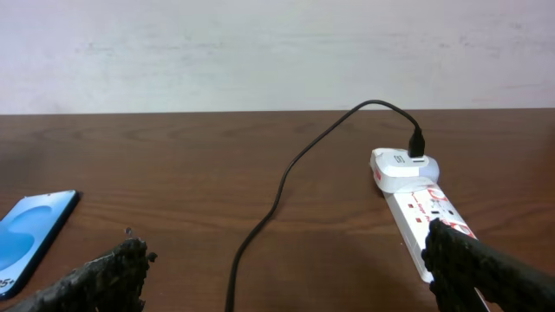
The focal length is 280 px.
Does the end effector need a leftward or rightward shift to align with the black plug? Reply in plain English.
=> Right, I think.
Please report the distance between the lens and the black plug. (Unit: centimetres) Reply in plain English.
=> Depth: 32.6 cm.
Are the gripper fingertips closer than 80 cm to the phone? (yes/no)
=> Yes
